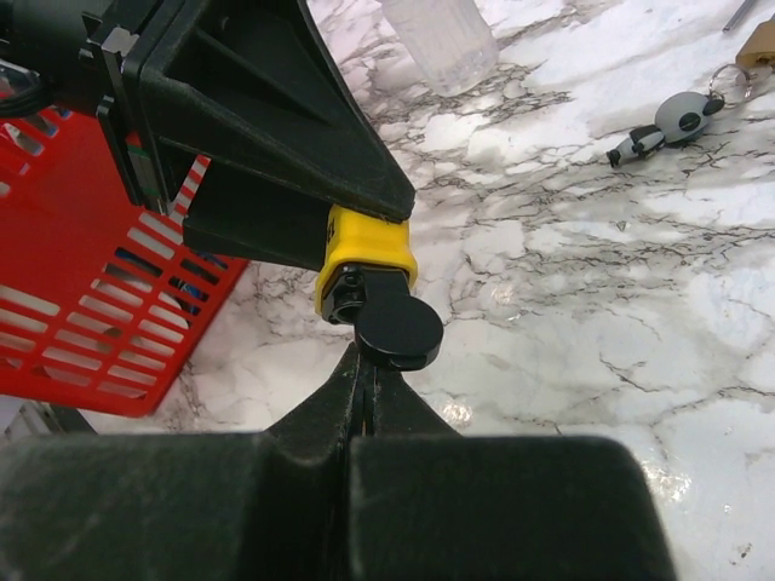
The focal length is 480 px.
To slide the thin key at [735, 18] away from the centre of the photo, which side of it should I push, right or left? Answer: left
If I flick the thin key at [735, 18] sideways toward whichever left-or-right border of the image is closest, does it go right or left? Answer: right
